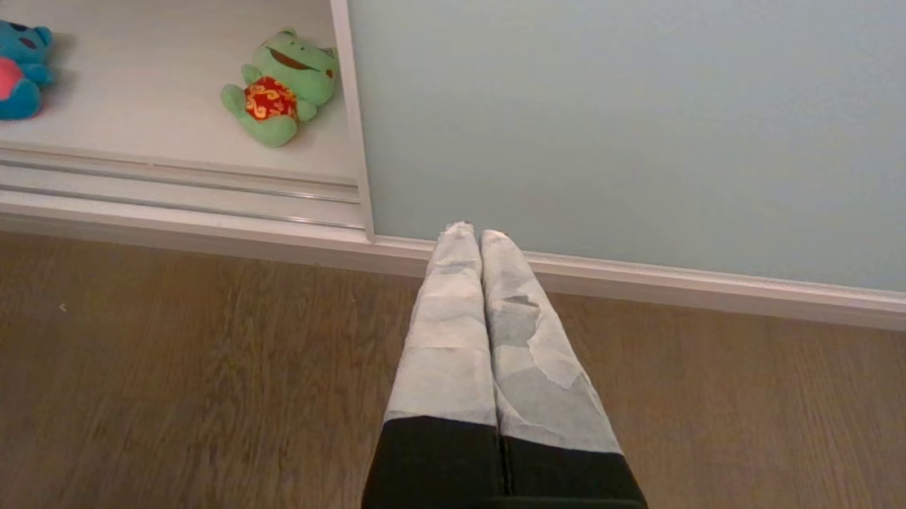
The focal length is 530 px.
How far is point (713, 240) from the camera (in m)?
0.621
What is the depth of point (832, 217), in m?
0.568
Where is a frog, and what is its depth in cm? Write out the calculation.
Position in the image: (291, 71)
Edge pixels: (246, 130), (316, 46)
Span in the image = sqrt((316 - 246)^2 + (130 - 46)^2) = 109 px
True span: about 15.6 cm
Distance from the camera = focal length * true span / span in the image = 530 * 15.6 / 109 = 75.9 cm
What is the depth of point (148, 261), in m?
0.753
